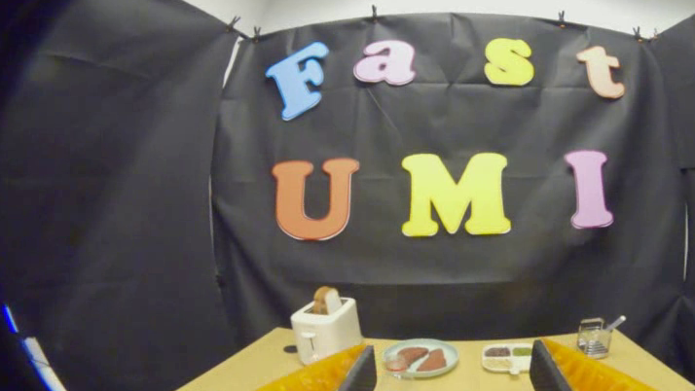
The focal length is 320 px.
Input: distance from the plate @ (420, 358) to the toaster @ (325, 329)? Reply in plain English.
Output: Around 9.7 in.
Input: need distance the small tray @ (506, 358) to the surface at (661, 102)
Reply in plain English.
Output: About 47.8 in.
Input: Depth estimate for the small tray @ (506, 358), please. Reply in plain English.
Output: About 24.0 in from the camera.
